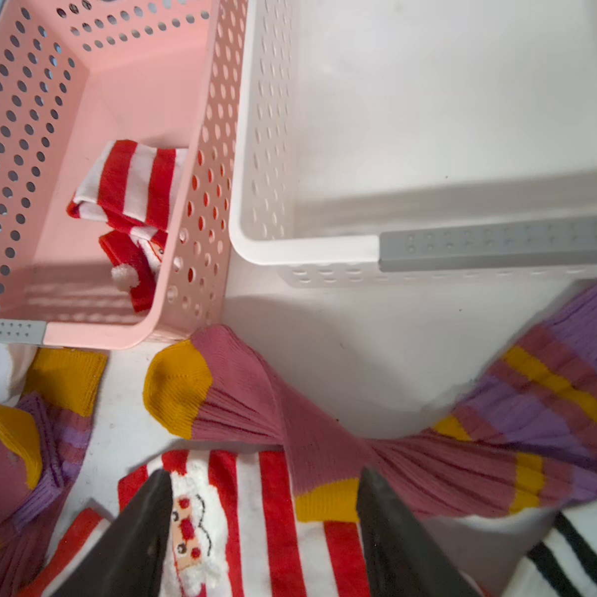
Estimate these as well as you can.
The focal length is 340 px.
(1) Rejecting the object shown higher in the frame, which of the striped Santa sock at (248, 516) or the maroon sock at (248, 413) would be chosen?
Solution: The striped Santa sock
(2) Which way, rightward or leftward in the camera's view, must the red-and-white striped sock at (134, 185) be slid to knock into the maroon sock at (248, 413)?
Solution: Rightward
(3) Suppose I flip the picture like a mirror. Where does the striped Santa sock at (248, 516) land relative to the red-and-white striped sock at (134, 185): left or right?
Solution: Left
